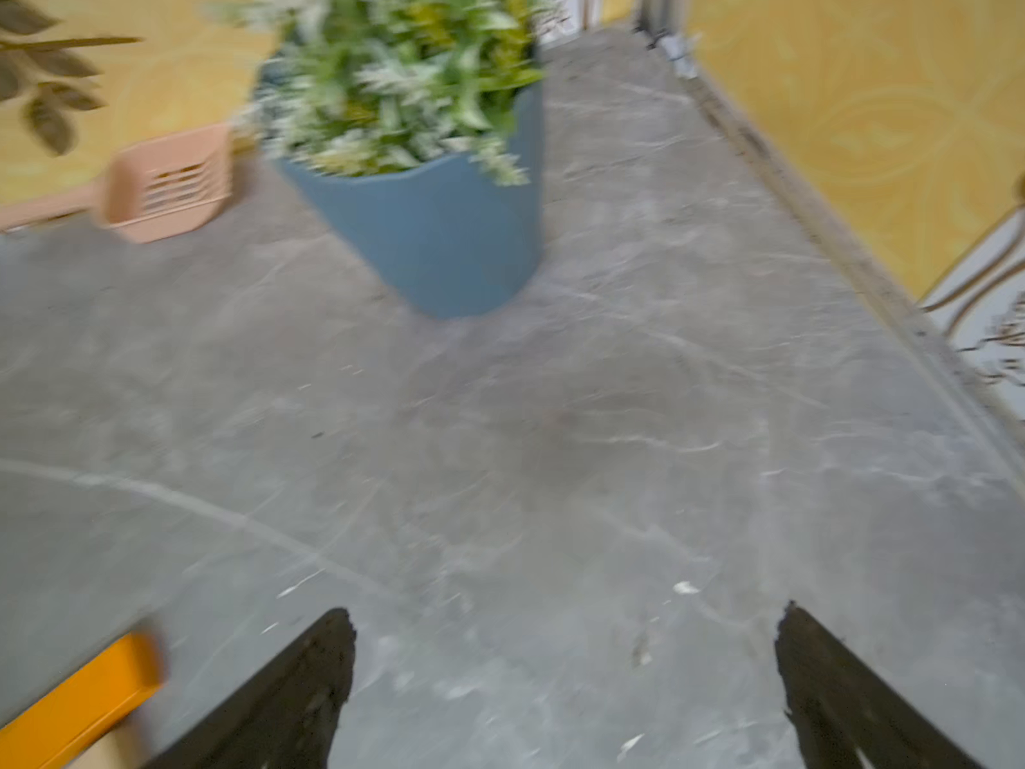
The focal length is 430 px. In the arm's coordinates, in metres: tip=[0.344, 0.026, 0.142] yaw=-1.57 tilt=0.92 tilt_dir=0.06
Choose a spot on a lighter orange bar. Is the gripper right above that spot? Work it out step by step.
Lighter orange bar: at (55, 730)
Where the gripper would land: (577, 623)
Gap right in the image: about -0.247 m
Gap up in the image: about -0.044 m
Image right, in the arm's axes = (cos(yaw), sin(yaw)) = (cos(-1.57), sin(-1.57)) = (0.001, -1.000)
Image up, in the arm's axes = (-sin(yaw), cos(yaw)) = (1.000, 0.001)
Move = gap right * image right + gap up * image up = -0.247 * (0.001, -1.000) + (-0.044) * (1.000, 0.001) = (-0.044, 0.247) m
New position = tip + move = (0.344, 0.026) + (-0.044, 0.247) = (0.300, 0.273) m
Length of the move = sqrt((-0.044)^2 + 0.247^2) = 0.251 m
Lined up (within 0.02 m)? 0.251 >= 0.02, so no
